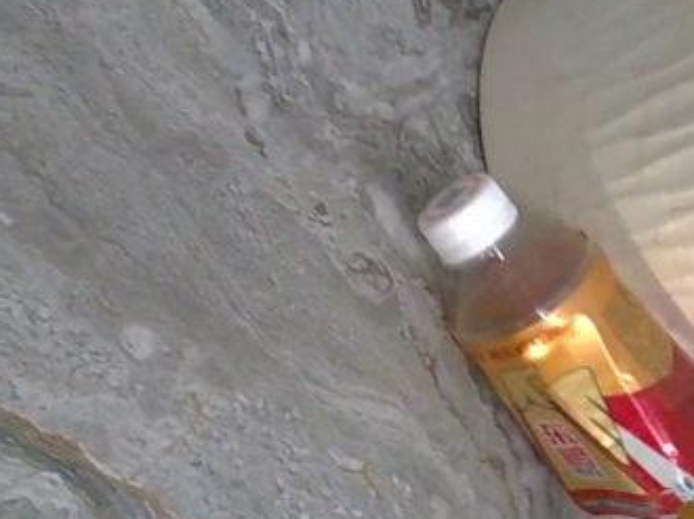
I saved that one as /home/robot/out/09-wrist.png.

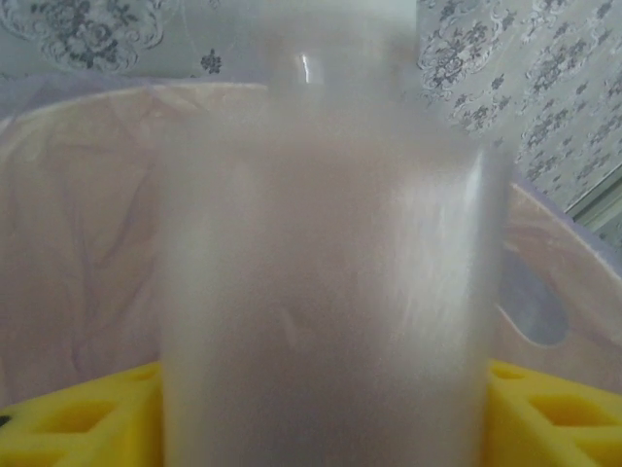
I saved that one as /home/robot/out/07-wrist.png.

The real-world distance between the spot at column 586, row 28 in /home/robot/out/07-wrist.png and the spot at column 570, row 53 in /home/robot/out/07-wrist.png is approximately 2.1 centimetres.
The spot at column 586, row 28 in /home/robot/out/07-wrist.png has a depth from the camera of 29.7 centimetres.
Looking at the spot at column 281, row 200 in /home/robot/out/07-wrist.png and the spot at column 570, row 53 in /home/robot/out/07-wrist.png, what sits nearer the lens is the spot at column 281, row 200 in /home/robot/out/07-wrist.png.
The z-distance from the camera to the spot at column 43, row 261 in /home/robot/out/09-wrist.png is 22.3 centimetres.
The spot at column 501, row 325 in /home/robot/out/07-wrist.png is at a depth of 19.4 centimetres.
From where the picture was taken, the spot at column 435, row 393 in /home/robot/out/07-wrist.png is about 6.7 centimetres away.
